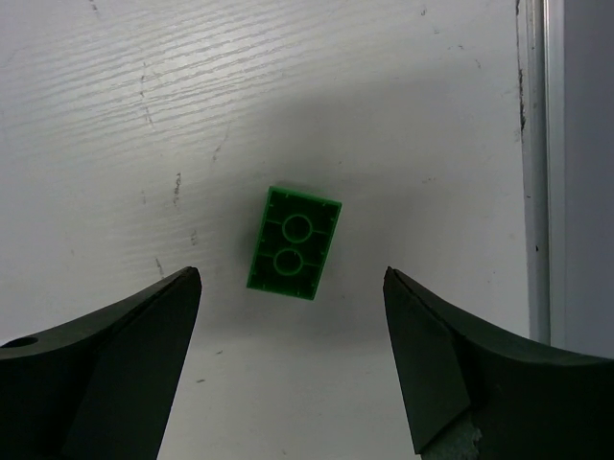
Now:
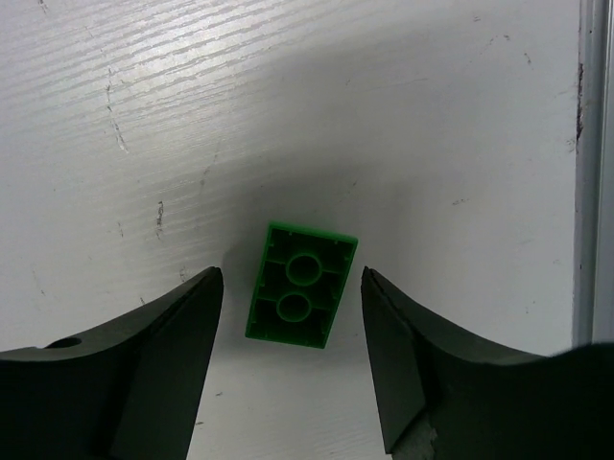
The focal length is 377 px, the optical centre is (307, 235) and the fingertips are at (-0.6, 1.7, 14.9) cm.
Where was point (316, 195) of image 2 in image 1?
[308, 170]
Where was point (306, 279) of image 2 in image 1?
[299, 237]
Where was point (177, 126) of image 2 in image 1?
[196, 110]
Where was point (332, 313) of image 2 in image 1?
[320, 269]
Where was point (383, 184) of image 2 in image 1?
[364, 163]
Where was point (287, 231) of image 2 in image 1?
[284, 193]
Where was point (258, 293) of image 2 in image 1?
[258, 248]
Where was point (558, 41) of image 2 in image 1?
[502, 51]
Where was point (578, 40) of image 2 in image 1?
[516, 50]
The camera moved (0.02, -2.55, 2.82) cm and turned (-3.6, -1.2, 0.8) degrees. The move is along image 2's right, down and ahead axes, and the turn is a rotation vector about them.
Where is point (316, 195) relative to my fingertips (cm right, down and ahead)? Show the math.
Match in image 1: (308, 170)
Lens distortion: small
Without the rotation = (308, 170) rotated by (3.6, 1.2, -0.8) degrees = (315, 145)
Parallax in y = 145 - 195 = -50 px
Pixels from centre = 145 - 235 = -90 px
Depth = (focal length · move down - pixels from centre · move ahead) / parallax = (377 · (-2.55) - (-90) · 2.82) / (-50) = (-961.35 - (-253.8)) / (-50) = -707.55 / (-50) = 14.2 cm
Right of the camera = (x - centre x) · depth / focal length = (316 - 307) · 14.2 / 377 = 0.3 cm
Down from the camera = (y - centre y) · depth / focal length = (195 - 235) · 14.2 / 377 = -1.5 cm
Offset = (right, down, depth) - fingertips = (0.3, -1.5, 14.2) - (-0.6, 1.7, 14.9) = (0.9, -3.2, -0.7) cm
Between the fingers? no
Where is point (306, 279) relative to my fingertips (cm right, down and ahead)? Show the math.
Match in image 1: (299, 237)
Lens distortion: small
Without the rotation = (299, 237) rotated by (3.6, 1.2, -0.8) degrees = (307, 213)
Parallax in y = 213 - 279 = -66 px
Pixels from centre = 213 - 235 = -22 px
Depth = (focal length · move down - pixels from centre · move ahead) / parallax = (377 · (-2.55) - (-22) · 2.82) / (-66) = (-961.35 - (-62.04)) / (-66) = -899.31 / (-66) = 13.6 cm
Right of the camera = (x - centre x) · depth / focal length = (306 - 307) · 13.6 / 377 = 0.0 cm
Down from the camera = (y - centre y) · depth / focal length = (279 - 235) · 13.6 / 377 = 1.6 cm
Offset = (right, down, depth) - fingertips = (0.0, 1.6, 13.6) - (-0.6, 1.7, 14.9) = (0.6, -0.1, -1.3) cm
Between the fingers? maybe
